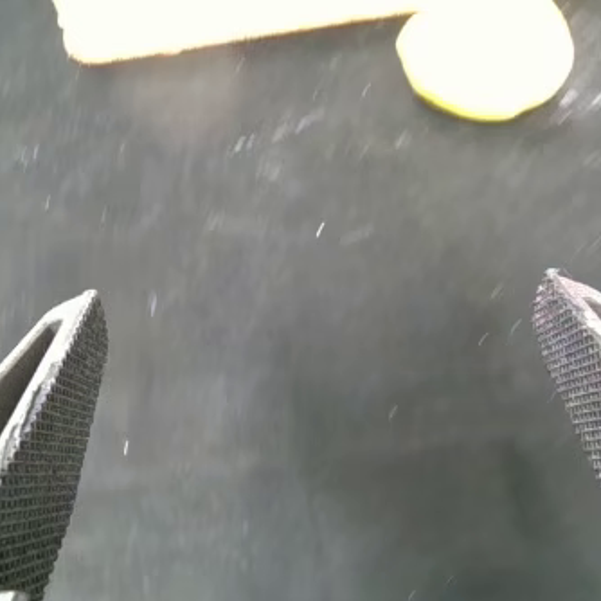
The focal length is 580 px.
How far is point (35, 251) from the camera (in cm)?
32.6
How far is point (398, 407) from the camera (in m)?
0.272
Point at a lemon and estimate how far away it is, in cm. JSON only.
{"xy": [486, 63], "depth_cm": 31.1}
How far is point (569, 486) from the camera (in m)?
0.250
